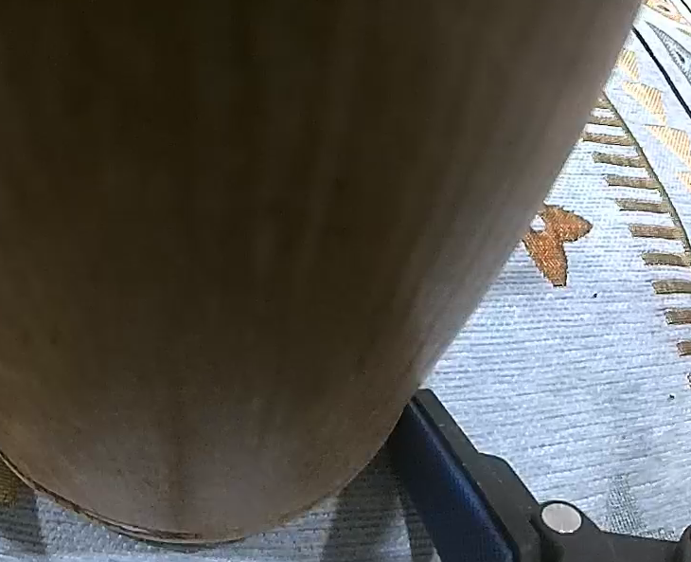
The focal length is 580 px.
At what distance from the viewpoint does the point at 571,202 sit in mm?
194

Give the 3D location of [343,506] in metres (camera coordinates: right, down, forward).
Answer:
(0.002, 0.048, 0.120)

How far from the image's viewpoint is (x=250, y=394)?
0.205ft

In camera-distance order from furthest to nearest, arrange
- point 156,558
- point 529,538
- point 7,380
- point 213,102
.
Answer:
point 156,558, point 529,538, point 7,380, point 213,102

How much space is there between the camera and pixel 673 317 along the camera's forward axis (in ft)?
0.581

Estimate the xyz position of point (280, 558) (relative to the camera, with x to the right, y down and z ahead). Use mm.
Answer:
(-10, 58, 111)

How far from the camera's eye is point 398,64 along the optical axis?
39mm

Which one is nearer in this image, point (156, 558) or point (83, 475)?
point (83, 475)

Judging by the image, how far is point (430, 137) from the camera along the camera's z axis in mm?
45

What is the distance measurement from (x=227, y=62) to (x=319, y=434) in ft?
0.178

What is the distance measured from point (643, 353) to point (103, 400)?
162 mm

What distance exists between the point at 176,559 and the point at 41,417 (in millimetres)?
57

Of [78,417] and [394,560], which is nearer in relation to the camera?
[78,417]

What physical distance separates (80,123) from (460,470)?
8.7 centimetres

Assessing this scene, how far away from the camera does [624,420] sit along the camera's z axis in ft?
0.496

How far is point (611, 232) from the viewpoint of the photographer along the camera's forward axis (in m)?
0.191

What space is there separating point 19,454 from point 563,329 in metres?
0.143

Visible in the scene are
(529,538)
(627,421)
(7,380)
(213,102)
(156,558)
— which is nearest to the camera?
(213,102)

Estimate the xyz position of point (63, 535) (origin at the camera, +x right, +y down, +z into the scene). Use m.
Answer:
(-0.054, 0.054, 0.101)

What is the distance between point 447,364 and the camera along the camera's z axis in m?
0.149

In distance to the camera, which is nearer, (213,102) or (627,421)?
(213,102)

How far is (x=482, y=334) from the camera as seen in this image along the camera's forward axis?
0.156m

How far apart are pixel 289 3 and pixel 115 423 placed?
5.1cm
